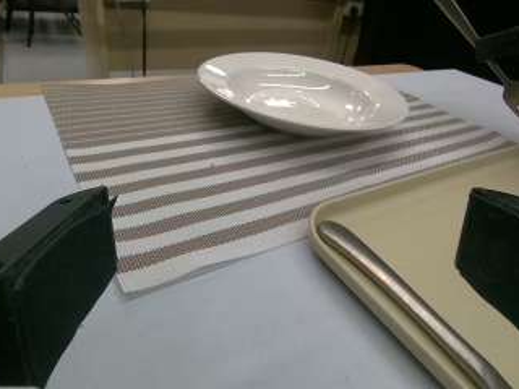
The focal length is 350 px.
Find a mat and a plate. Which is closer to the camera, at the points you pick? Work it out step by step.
Mat: pixel (229, 185), depth ≈ 25.6 cm
Plate: pixel (302, 91), depth ≈ 41.9 cm
Compare the depths: 25.6 < 41.9
Closer: mat
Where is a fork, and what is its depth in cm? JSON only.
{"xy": [516, 93], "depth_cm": 36.0}
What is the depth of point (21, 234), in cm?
6.7
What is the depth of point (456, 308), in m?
0.18
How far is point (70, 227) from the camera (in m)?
0.07
